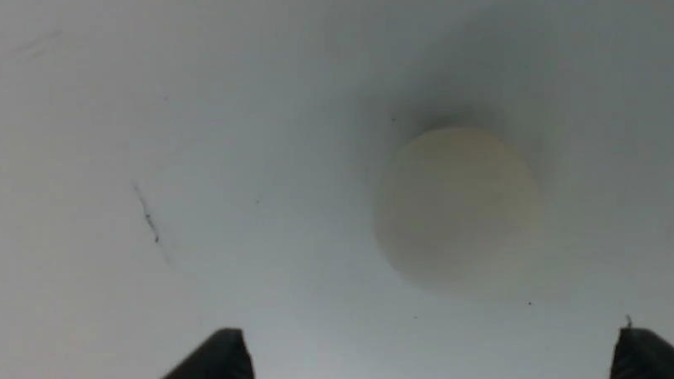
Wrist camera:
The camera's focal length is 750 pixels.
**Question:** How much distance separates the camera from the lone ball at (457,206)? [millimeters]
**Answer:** Approx. 212 mm

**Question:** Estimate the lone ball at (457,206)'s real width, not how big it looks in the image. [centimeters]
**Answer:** Approx. 4.9 cm

